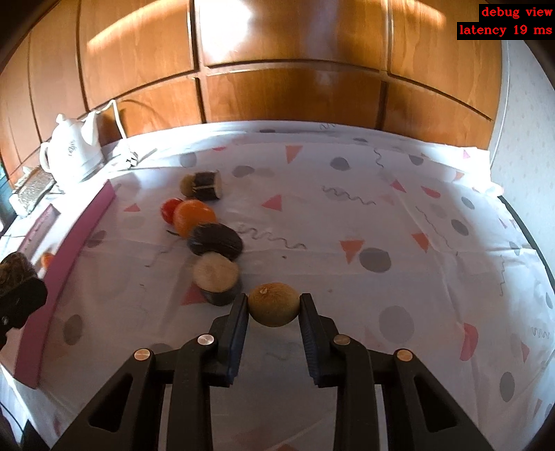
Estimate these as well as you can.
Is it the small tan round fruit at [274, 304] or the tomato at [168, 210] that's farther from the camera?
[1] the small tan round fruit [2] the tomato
2
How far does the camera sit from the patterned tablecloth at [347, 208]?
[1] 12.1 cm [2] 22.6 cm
2
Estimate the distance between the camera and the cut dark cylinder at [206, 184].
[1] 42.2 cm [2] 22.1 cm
2
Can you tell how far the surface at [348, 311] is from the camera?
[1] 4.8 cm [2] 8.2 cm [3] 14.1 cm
3
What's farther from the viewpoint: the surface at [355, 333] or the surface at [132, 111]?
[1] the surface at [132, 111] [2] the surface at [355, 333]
1
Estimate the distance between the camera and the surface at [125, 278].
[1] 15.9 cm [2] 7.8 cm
1
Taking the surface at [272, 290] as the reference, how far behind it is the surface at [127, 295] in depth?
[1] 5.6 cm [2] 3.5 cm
2
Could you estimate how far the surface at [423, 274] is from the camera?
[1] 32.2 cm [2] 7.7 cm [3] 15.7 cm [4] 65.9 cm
3
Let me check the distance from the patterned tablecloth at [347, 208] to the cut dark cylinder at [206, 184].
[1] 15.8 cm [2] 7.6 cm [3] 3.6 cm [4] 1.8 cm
1
